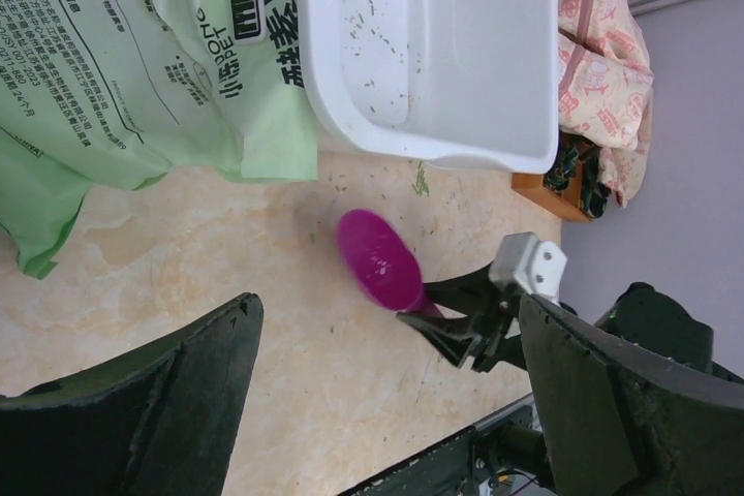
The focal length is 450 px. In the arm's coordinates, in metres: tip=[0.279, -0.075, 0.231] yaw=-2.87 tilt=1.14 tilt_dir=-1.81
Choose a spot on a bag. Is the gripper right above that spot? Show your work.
Bag: pixel (99, 93)
Going straight down, the gripper lands at: (150, 286)
Gap right in the image ≈ -0.054 m
Gap up in the image ≈ 0.095 m
Image right, in the arm's axes = (cos(yaw), sin(yaw)) = (cos(-2.87), sin(-2.87)) = (-0.963, -0.268)
Image up, in the arm's axes = (-sin(yaw), cos(yaw)) = (0.268, -0.963)
Move = gap right × image right + gap up × image up = -0.054 × (-0.963, -0.268) + 0.095 × (0.268, -0.963) = (0.077, -0.077) m
Goal = tip + move = (0.279, -0.075) + (0.077, -0.077) = (0.356, -0.152) m
Length of the move = √(0.077² + (-0.077)²) = 0.109 m
Lined up (within 0.02 m)? 0.109 ≥ 0.02, so no
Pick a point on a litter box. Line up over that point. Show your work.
Litter box: pixel (461, 72)
Going straight down, the gripper lands at: (150, 286)
Gap right in the image ≈ 0.301 m
Gap up in the image ≈ 0.231 m
Image right, in the arm's axes = (cos(yaw), sin(yaw)) = (cos(-2.87), sin(-2.87)) = (-0.963, -0.268)
Image up, in the arm's axes = (-sin(yaw), cos(yaw)) = (0.268, -0.963)
Move = gap right × image right + gap up × image up = 0.301 × (-0.963, -0.268) + 0.231 × (0.268, -0.963) = (-0.228, -0.303) m
Goal = tip + move = (0.279, -0.075) + (-0.228, -0.303) = (0.051, -0.378) m
Length of the move = √((-0.228)² + (-0.303)²) = 0.379 m
Lined up before the move (within 0.02 m)? 0.379 ≥ 0.02, so no
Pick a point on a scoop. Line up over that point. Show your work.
Scoop: pixel (378, 260)
Going straight down, the gripper lands at: (150, 286)
Gap right in the image ≈ 0.158 m
Gap up in the image ≈ 0.018 m
Image right, in the arm's axes = (cos(yaw), sin(yaw)) = (cos(-2.87), sin(-2.87)) = (-0.963, -0.268)
Image up, in the arm's axes = (-sin(yaw), cos(yaw)) = (0.268, -0.963)
Move = gap right × image right + gap up × image up = 0.158 × (-0.963, -0.268) + 0.018 × (0.268, -0.963) = (-0.147, -0.060) m
Goal = tip + move = (0.279, -0.075) + (-0.147, -0.060) = (0.132, -0.135) m
Length of the move = √((-0.147)² + (-0.060)²) = 0.159 m
Lined up before the move (within 0.02 m)? 0.159 ≥ 0.02, so no
